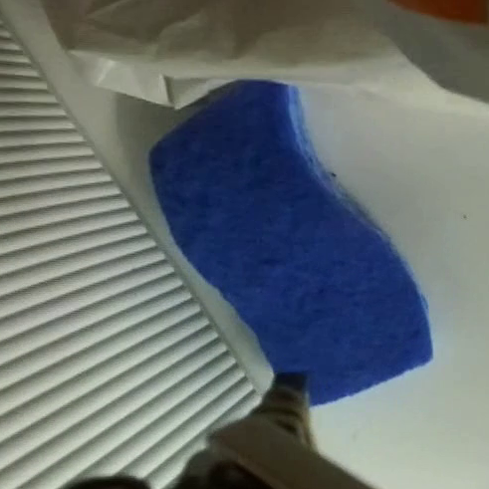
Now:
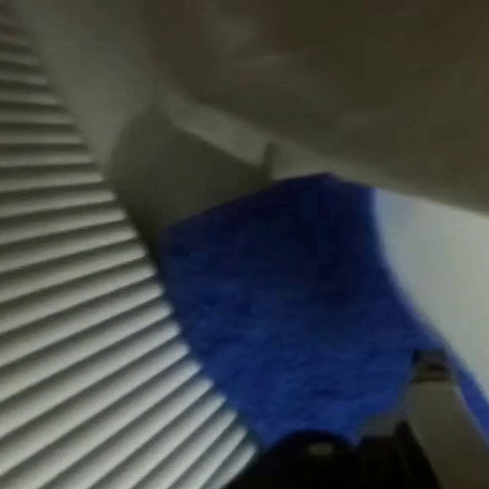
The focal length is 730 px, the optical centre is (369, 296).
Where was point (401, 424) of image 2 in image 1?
on the gripper
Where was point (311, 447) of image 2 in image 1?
on the gripper
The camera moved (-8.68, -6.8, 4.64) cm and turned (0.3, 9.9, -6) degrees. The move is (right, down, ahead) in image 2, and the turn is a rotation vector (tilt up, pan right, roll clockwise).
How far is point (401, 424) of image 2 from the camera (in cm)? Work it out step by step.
Same point in image 1: it moves with the camera, so can't triangulate
Depth by eye ≈ 12.8 cm
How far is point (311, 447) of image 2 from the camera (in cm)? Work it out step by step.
Same point in image 1: it moves with the camera, so can't triangulate
Depth by eye ≈ 11.5 cm
